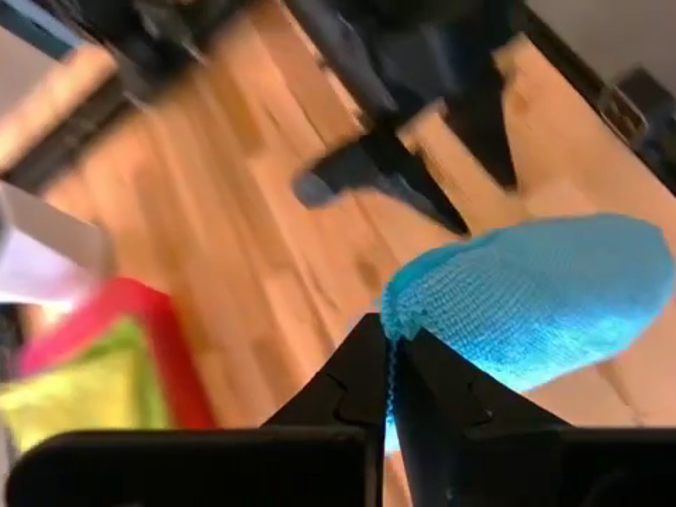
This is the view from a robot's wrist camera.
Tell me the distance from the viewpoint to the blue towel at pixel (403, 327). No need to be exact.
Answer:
about 9 cm
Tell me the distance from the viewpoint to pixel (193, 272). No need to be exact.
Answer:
about 54 cm
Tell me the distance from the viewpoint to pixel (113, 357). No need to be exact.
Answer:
about 46 cm
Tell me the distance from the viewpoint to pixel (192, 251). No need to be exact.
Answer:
about 55 cm
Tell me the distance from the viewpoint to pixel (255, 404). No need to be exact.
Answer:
about 47 cm
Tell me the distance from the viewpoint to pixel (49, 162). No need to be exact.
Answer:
about 69 cm
